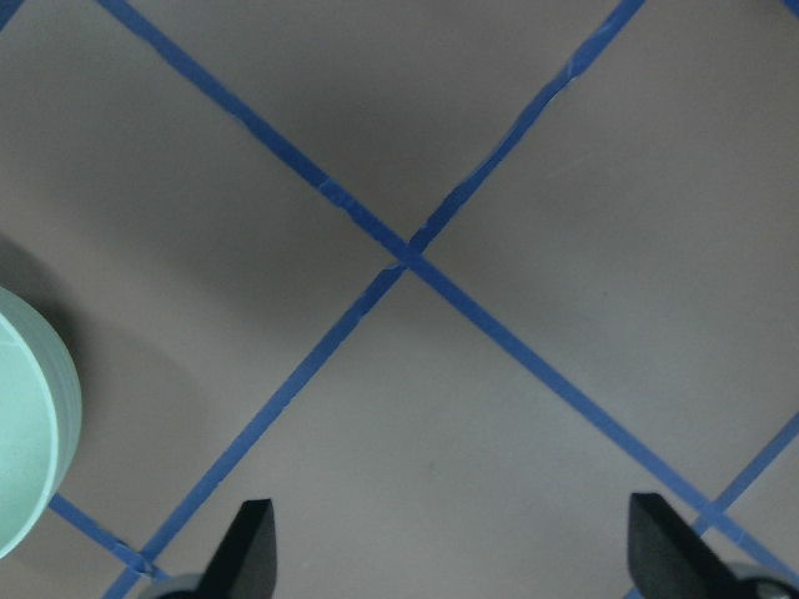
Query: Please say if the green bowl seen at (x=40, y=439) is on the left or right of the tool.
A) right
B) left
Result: B) left
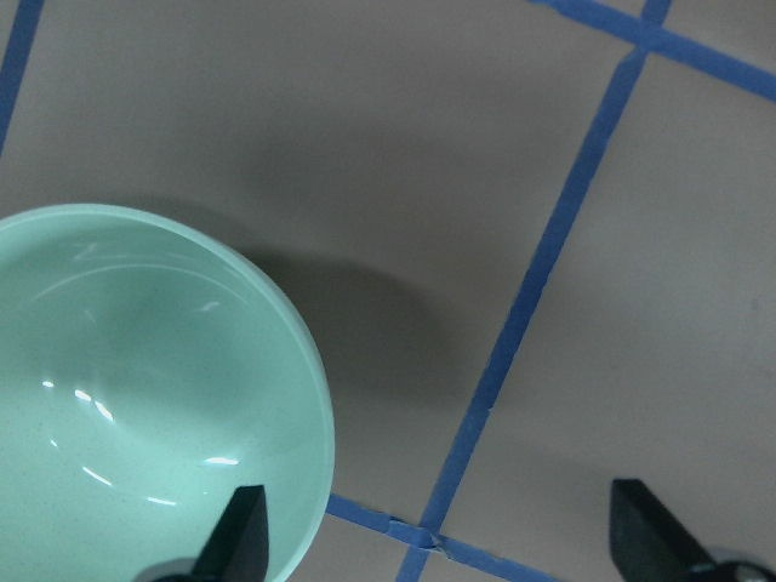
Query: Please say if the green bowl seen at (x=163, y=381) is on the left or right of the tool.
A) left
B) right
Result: A) left
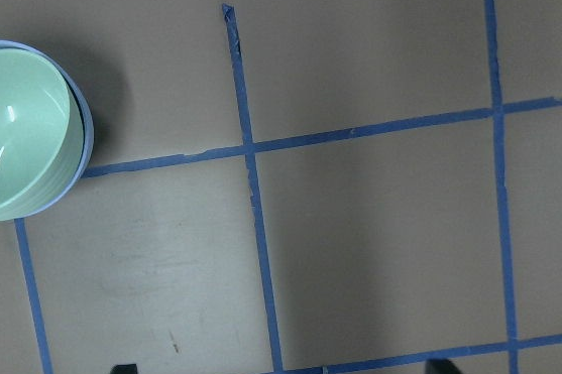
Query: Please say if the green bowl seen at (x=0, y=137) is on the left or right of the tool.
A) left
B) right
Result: A) left
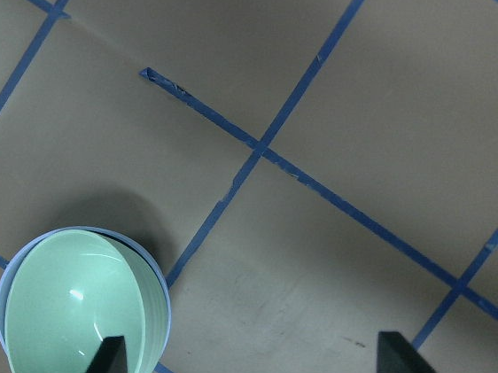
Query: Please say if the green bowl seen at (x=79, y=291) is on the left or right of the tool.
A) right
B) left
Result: B) left
